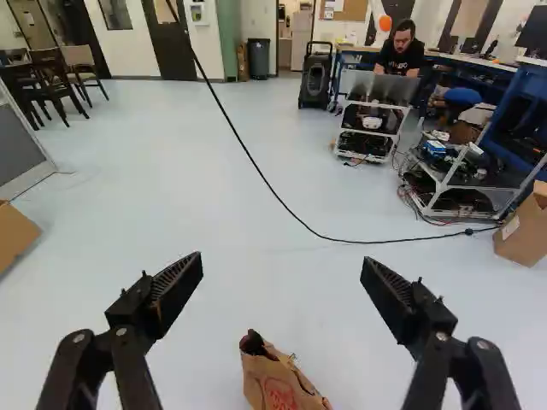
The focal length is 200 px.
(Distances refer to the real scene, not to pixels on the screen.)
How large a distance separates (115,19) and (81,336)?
24.358 ft

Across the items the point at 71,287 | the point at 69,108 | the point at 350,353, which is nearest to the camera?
the point at 350,353

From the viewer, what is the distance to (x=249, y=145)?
2481 millimetres

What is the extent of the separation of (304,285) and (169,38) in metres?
6.526

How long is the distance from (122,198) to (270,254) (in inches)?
52.90

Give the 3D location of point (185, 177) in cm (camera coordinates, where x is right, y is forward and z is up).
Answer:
(-88.8, 192.2, 34.6)

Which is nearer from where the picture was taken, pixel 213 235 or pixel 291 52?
pixel 213 235

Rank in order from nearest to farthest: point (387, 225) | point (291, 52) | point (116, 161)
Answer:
1. point (387, 225)
2. point (116, 161)
3. point (291, 52)

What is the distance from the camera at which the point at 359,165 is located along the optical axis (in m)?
2.112

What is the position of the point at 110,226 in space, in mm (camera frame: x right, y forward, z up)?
(-1186, 1418, -89)

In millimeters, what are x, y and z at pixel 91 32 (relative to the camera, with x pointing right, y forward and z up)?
(-4509, 4603, 4352)

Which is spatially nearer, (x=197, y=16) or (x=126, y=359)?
(x=126, y=359)

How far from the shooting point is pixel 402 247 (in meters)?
1.290

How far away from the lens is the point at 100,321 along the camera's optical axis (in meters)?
0.945

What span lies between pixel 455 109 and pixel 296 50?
5221 mm

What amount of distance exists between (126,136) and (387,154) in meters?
3.192

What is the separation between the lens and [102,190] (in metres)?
1.740

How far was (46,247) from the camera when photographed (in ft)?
4.132

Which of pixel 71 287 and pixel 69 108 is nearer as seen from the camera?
pixel 71 287

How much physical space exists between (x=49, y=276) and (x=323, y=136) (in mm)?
2834

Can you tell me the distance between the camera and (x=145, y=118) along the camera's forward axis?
3253 mm

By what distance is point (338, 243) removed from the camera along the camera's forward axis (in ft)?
4.321

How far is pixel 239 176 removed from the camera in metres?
1.942
